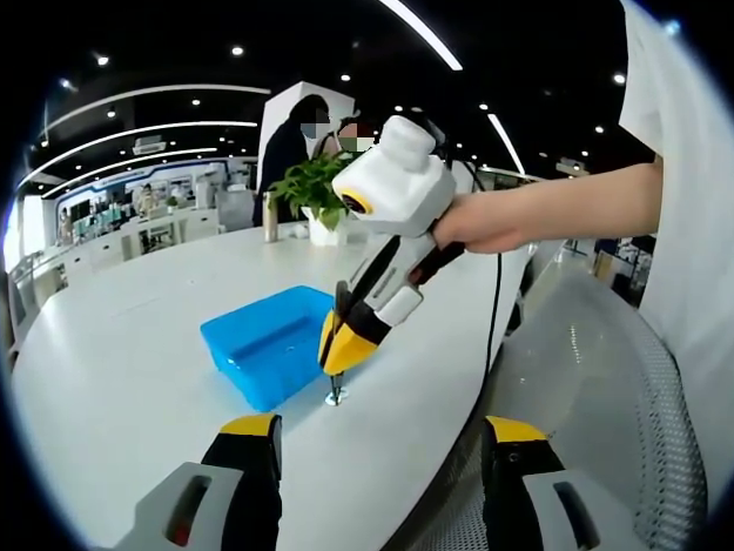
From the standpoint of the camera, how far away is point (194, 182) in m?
4.01

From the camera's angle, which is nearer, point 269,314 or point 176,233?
point 269,314

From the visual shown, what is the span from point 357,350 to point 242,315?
17.7cm

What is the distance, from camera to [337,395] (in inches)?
8.89

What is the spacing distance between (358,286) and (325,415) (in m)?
0.13

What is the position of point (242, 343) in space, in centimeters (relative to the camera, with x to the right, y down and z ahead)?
(-16.1, 8.4, 28.1)

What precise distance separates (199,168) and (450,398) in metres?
5.76

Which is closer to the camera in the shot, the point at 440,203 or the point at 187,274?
the point at 440,203

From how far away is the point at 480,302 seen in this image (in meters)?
0.47

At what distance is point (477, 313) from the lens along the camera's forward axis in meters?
0.42

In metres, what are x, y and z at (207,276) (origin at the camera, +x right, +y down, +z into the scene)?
(-0.392, -0.006, 0.516)

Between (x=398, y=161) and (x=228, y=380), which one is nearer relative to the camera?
(x=398, y=161)

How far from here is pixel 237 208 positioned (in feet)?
7.64

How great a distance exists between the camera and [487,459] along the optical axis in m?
0.07

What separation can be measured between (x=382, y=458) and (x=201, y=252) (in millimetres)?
852

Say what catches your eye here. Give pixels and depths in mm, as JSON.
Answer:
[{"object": "container", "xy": [270, 340], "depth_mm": 306}]

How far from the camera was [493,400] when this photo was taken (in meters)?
0.22

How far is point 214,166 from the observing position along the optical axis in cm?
417.6
